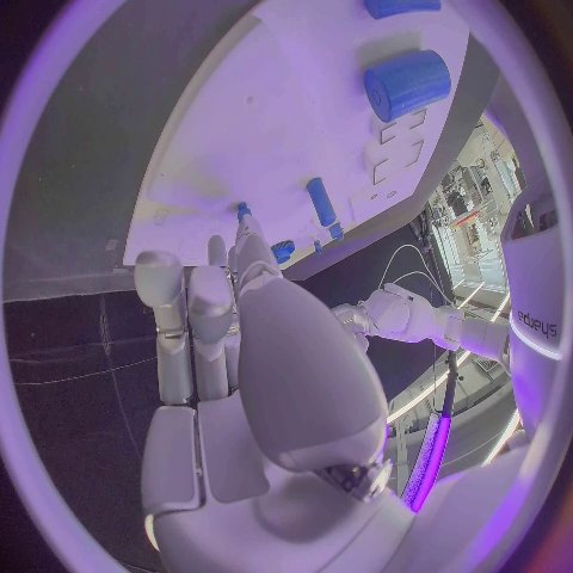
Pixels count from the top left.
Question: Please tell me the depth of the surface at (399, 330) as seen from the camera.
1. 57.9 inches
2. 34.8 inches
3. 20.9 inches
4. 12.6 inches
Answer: 4

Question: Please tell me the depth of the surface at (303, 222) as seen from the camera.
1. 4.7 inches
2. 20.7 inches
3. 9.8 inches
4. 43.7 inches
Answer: 3

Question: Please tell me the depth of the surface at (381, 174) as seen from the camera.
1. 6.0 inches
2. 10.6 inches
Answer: 1

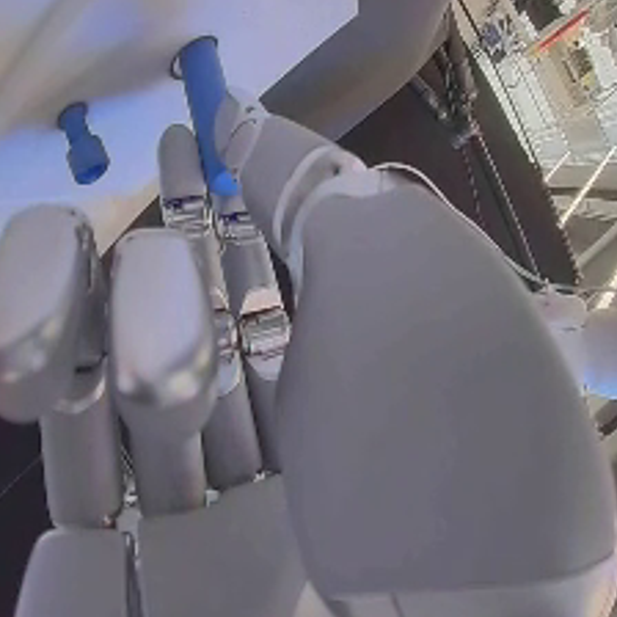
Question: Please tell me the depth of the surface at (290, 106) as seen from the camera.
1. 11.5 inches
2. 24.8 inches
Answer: 1

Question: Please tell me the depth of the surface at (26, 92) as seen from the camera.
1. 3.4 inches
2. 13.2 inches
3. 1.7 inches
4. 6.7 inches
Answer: 1

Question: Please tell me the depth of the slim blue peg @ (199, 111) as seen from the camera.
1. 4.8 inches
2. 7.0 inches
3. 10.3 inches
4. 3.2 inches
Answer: 1

